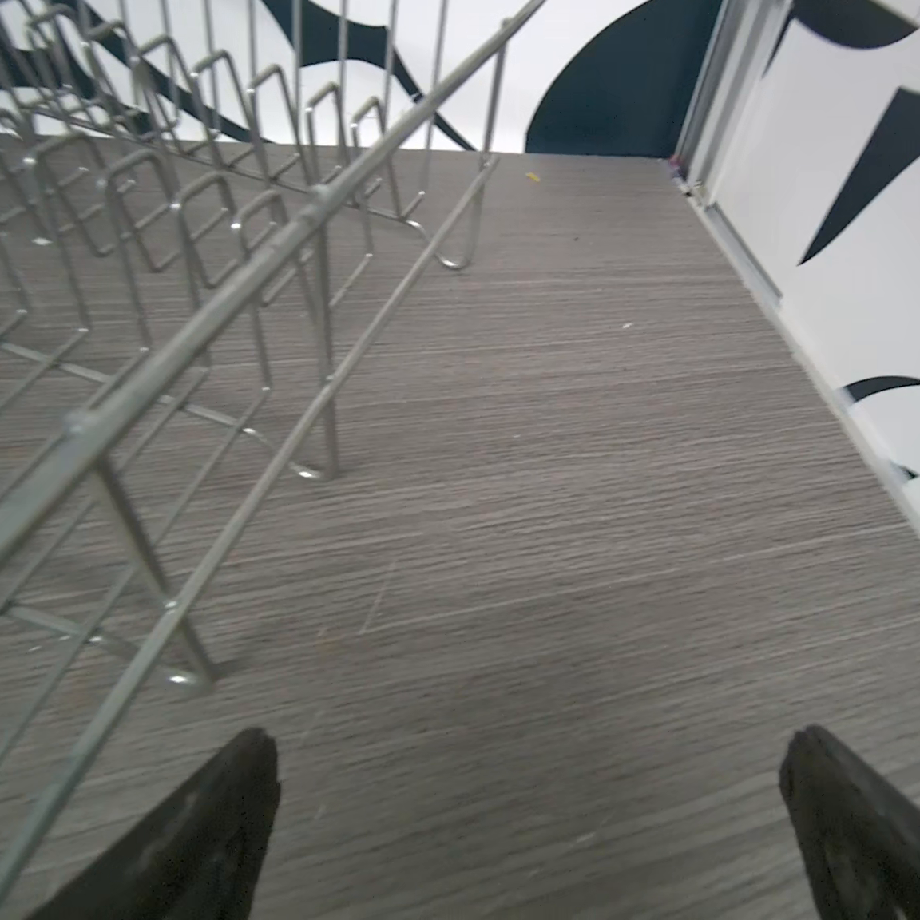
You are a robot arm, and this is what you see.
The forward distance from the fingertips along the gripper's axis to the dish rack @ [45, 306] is 19.1 centimeters.
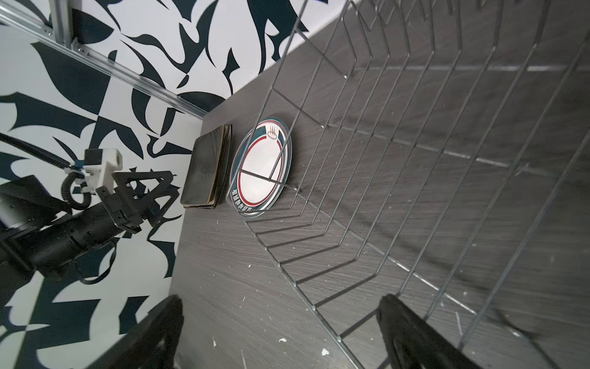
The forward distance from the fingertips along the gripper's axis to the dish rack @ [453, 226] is 9.9 centimeters.
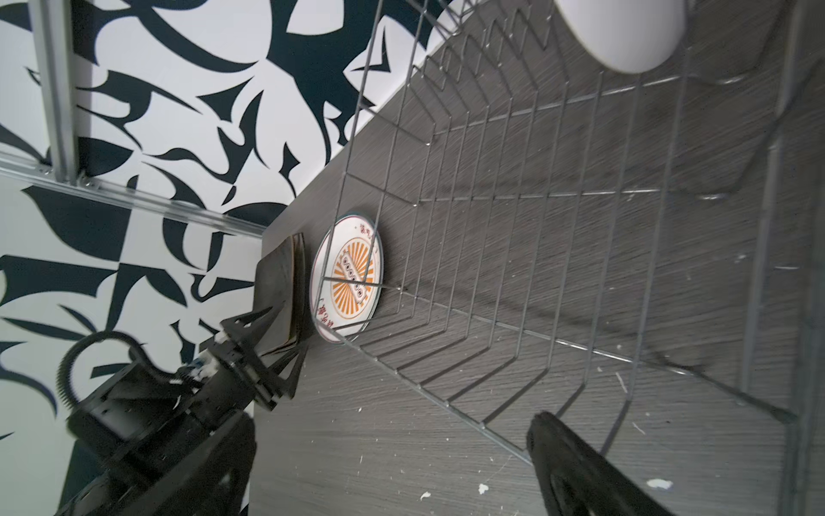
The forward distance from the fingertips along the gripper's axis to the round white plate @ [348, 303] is 33.0 centimeters.
